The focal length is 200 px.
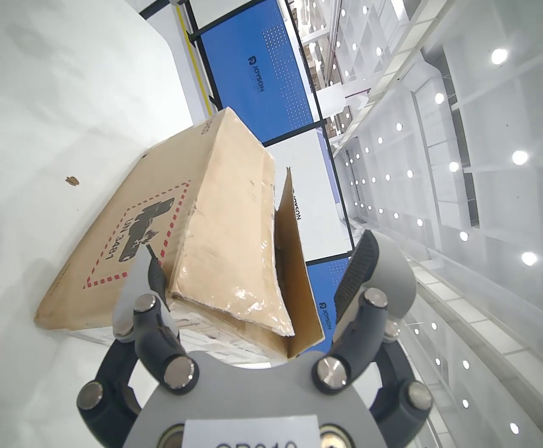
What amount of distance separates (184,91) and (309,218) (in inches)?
71.75

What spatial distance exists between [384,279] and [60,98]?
398 mm

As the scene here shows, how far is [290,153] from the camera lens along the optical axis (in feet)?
7.611

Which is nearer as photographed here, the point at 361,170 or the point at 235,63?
the point at 235,63

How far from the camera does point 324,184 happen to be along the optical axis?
7.587 ft

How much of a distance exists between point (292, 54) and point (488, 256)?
5.879 m

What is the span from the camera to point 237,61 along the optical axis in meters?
2.232

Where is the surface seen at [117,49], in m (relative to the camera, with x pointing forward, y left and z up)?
(0.351, 0.277, 0.338)

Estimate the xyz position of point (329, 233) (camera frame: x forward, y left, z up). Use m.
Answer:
(2.403, -0.754, -0.092)

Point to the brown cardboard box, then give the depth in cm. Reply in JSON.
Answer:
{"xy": [220, 203], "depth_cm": 18.9}

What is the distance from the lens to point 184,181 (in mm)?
203

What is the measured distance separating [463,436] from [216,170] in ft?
25.104

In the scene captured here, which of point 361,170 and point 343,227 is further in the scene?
point 361,170

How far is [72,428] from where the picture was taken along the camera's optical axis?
173mm

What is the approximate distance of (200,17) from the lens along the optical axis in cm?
217.2

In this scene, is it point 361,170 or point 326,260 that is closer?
point 326,260

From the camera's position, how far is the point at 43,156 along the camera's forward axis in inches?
8.33

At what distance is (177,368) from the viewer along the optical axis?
0.057m
